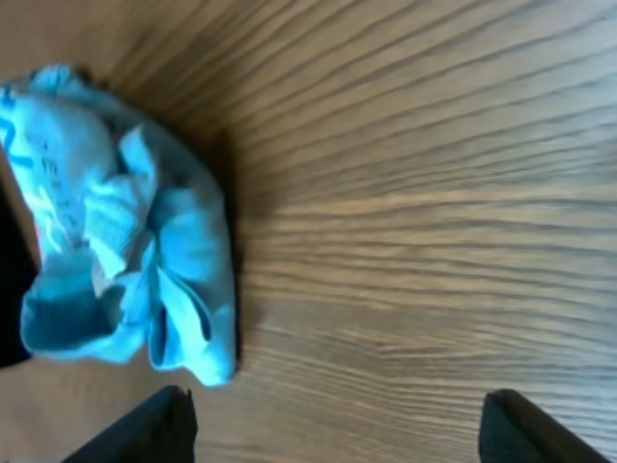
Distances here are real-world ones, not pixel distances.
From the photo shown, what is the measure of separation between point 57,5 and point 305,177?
25.3cm

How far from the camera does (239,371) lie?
0.367 metres

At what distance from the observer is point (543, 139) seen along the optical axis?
0.597ft

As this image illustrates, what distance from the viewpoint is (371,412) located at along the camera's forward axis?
28.7 cm

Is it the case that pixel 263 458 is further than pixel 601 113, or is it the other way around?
pixel 263 458

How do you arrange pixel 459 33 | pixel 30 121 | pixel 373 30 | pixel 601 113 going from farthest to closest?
pixel 30 121 > pixel 373 30 > pixel 459 33 > pixel 601 113

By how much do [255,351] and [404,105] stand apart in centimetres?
19.6

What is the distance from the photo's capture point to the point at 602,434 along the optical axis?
0.200 m

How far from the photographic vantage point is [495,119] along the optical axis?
7.55 inches

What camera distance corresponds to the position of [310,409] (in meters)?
0.325

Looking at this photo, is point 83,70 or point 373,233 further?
point 83,70

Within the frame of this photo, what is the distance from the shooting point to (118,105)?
1.116 ft

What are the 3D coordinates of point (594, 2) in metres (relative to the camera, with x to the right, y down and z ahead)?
(0.088, -0.071, 0.158)

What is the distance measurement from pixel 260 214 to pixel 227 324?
0.074 m

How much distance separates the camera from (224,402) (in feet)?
1.293

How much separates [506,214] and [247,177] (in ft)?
0.491

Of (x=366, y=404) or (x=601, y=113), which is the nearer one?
(x=601, y=113)

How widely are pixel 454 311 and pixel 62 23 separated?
342mm

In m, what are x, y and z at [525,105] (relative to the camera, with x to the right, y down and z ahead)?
(0.076, -0.044, 0.183)

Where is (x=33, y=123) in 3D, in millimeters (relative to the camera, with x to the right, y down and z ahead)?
(-160, -64, 320)

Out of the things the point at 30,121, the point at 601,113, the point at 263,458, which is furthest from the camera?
the point at 263,458

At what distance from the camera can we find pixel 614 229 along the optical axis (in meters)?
0.175

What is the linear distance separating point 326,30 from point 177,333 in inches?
7.50
